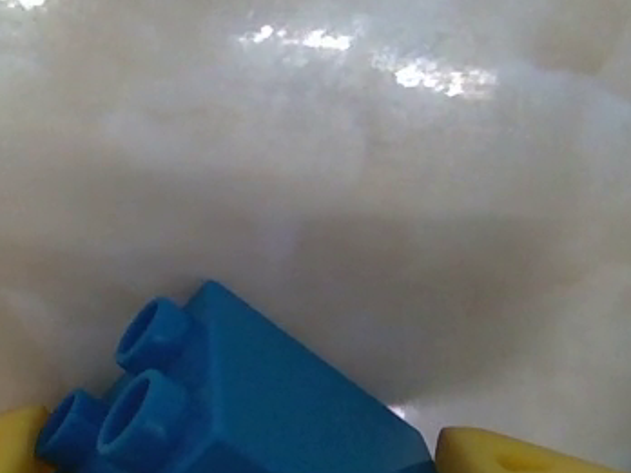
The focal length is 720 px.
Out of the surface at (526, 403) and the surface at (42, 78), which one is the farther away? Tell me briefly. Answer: I think the surface at (526, 403).
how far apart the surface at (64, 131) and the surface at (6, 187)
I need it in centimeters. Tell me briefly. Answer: Just about 1cm.
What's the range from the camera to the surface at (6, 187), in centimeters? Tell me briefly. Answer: Looks like 8cm.
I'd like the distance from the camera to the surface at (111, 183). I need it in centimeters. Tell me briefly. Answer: Depth: 8cm.
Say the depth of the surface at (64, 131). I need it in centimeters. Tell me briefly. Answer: About 8cm from the camera.
